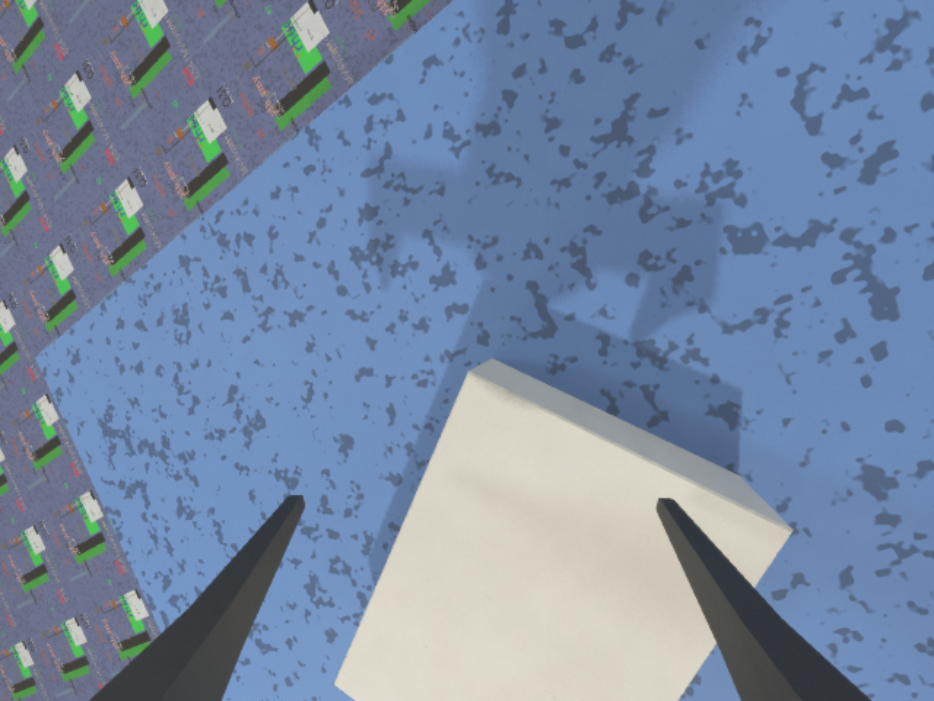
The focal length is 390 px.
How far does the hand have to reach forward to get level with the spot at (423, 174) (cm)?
I'd say 11.3 centimeters.
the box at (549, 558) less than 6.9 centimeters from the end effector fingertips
Yes
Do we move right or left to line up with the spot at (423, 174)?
Looks like left.
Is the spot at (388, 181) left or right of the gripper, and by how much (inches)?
Roughly 1.8 inches to the left.
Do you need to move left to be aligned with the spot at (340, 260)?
Yes
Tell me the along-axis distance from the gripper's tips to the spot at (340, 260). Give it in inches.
That'd be 4.4 inches.
